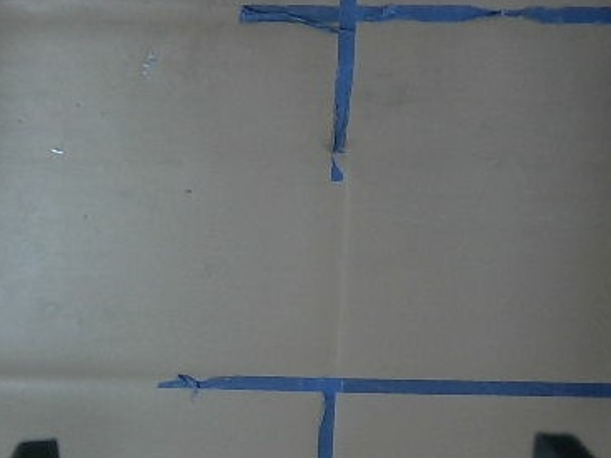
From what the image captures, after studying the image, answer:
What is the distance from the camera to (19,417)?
52.1 centimetres

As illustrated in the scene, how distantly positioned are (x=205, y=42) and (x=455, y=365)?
265mm

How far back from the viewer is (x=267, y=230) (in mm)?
493

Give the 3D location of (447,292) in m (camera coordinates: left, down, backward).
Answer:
(-0.090, 0.040, -0.513)

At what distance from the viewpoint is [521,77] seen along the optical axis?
47.5cm

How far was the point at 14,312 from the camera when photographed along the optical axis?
49.8cm

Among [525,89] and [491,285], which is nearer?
[525,89]

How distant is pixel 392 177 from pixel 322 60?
8.5cm

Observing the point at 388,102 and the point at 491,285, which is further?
the point at 491,285

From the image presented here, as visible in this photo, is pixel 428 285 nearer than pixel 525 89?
No

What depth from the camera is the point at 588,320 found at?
0.524m

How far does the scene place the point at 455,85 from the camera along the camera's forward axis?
1.554ft

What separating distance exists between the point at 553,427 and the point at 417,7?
294mm

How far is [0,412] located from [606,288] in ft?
1.336

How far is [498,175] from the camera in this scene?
49.2 cm

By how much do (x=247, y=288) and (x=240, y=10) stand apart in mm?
176

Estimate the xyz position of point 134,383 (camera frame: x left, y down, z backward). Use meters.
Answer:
(0.115, 0.104, -0.518)

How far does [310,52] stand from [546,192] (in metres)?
0.172

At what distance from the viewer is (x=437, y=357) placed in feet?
1.724

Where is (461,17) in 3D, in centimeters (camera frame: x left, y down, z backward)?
(-9.3, -12.6, -46.2)

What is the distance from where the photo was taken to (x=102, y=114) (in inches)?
18.29
